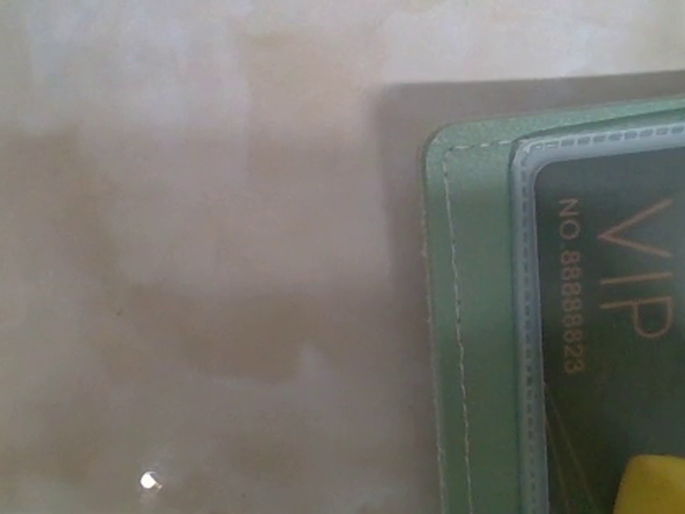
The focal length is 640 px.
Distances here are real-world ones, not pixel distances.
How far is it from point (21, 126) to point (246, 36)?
3.7 cm

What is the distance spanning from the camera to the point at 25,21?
93 mm

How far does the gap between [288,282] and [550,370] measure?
4.0cm

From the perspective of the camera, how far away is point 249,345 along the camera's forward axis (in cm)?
10.1

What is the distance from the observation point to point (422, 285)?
10.0 centimetres

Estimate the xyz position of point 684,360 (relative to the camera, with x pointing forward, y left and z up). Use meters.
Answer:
(0.093, -0.048, -0.014)

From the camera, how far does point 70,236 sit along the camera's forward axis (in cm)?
9.8

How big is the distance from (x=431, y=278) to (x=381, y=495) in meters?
0.038

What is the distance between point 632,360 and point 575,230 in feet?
0.067

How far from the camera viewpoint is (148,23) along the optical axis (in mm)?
94

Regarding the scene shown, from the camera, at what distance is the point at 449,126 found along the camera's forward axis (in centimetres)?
9.1

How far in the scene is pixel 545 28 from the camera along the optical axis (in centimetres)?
9.6

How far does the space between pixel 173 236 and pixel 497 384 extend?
5.3 cm

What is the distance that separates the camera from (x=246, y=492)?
10.4 cm

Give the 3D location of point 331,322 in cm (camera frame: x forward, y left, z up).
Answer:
(10.0, 0.2, -1.0)

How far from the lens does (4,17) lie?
9.3 cm

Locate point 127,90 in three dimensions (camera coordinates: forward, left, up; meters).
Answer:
(0.095, 0.033, 0.025)

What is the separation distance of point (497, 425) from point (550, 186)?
0.035 m
